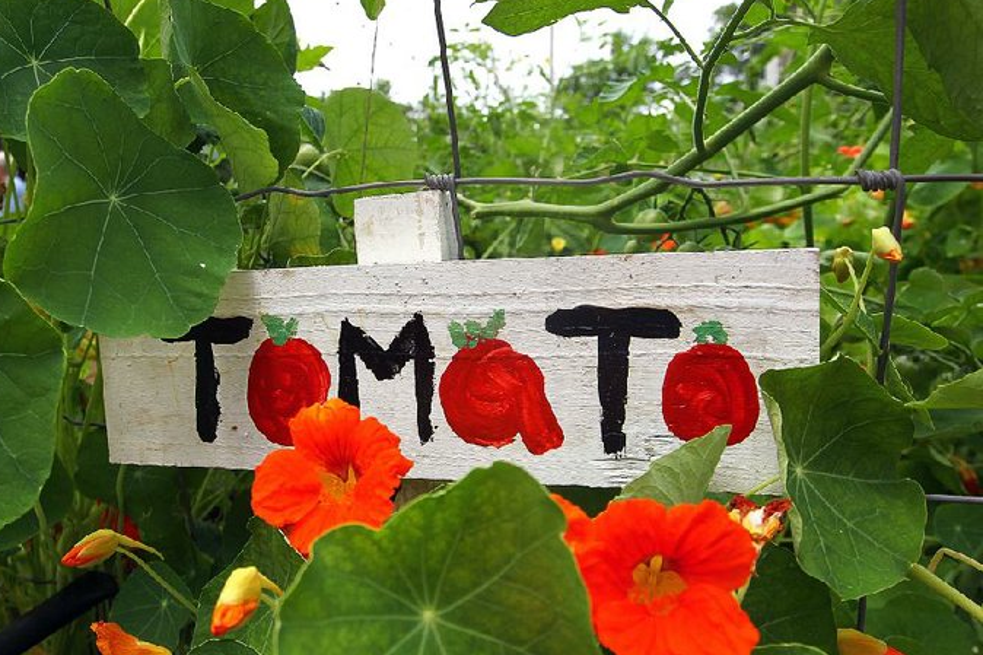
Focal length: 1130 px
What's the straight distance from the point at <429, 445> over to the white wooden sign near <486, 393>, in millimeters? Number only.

33

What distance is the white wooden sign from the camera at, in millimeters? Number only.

439

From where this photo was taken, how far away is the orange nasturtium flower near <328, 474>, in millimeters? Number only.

395

